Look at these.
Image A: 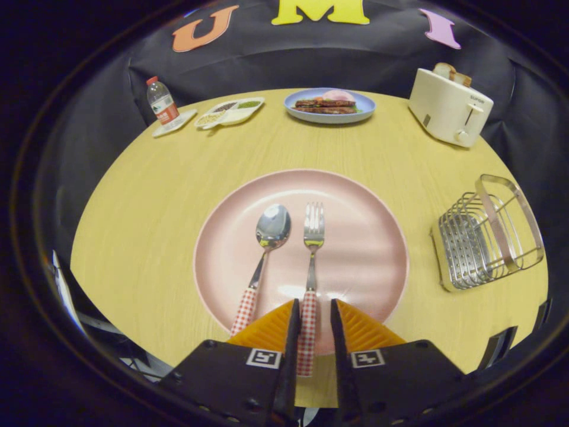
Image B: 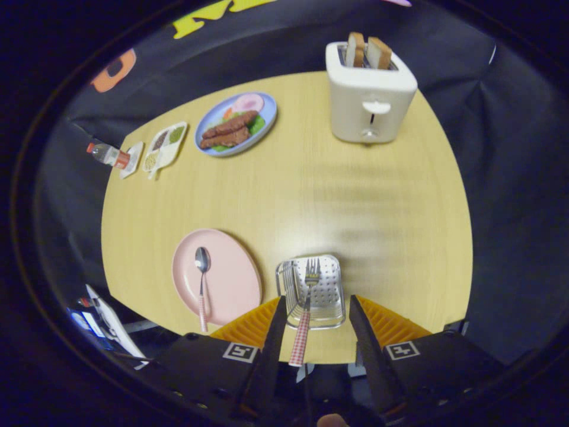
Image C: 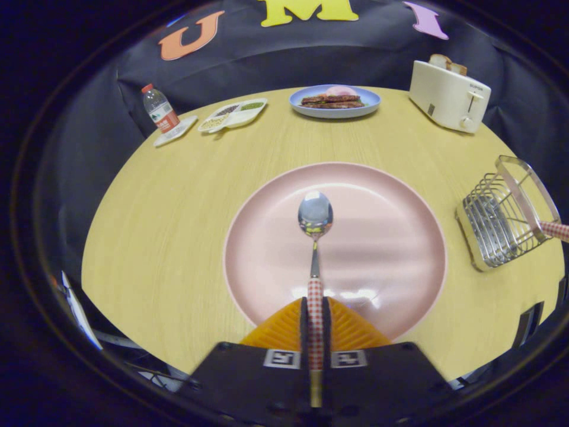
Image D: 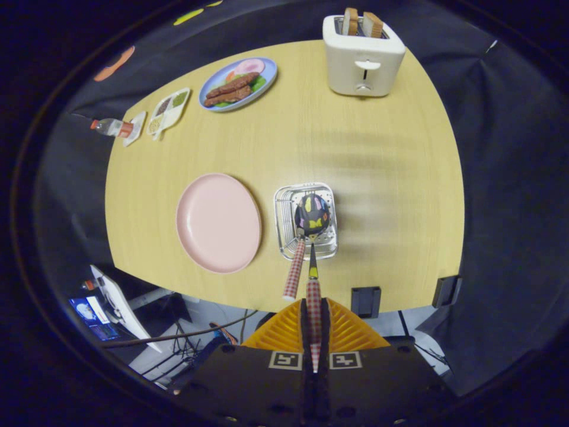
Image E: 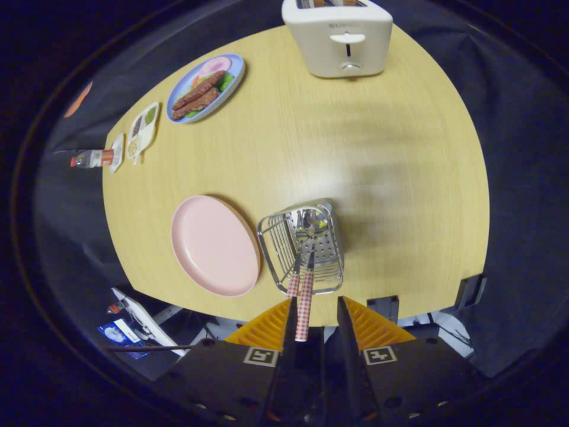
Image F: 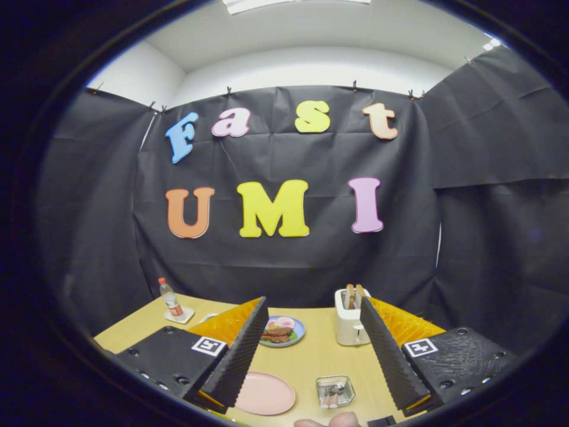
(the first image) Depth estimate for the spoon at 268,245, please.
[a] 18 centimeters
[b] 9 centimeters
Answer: [a]
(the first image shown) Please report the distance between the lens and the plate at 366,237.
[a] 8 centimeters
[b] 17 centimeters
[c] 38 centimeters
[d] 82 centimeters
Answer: [b]
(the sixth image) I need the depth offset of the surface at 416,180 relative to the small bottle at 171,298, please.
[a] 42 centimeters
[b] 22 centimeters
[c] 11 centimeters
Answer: [b]
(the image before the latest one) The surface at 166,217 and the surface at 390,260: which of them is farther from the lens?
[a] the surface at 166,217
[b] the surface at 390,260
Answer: [a]
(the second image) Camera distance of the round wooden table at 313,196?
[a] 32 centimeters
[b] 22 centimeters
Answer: [a]
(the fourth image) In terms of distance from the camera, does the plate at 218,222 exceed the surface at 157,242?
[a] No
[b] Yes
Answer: [a]
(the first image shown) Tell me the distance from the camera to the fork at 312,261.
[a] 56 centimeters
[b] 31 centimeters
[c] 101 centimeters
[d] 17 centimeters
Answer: [d]
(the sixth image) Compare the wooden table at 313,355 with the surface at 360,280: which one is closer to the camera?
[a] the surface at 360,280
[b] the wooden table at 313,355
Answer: [b]
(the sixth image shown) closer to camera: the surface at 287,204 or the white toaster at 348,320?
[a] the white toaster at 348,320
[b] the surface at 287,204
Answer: [a]
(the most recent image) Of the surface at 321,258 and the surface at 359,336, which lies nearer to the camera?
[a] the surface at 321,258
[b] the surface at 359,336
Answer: [b]
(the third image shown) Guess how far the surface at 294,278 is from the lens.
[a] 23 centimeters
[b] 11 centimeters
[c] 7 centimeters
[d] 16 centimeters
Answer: [d]
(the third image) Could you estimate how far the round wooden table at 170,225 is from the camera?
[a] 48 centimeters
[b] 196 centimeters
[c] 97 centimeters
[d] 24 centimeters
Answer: [d]
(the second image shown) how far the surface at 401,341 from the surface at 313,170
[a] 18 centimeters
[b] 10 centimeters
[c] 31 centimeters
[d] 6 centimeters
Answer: [c]
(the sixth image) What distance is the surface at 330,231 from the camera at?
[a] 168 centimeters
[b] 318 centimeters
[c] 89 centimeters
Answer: [c]
